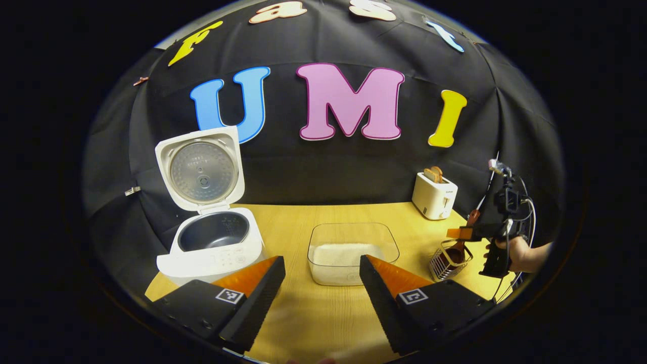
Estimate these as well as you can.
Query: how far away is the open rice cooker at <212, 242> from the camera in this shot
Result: The depth is 15.1 in.
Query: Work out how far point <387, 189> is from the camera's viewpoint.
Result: Close to 25.0 in.
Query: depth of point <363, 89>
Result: That's 16.3 in.
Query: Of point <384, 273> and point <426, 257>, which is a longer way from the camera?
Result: Point <426, 257> is more distant.
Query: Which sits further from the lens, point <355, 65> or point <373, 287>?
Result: Point <355, 65> is deeper.
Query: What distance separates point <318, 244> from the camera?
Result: Estimated at 16.8 in.
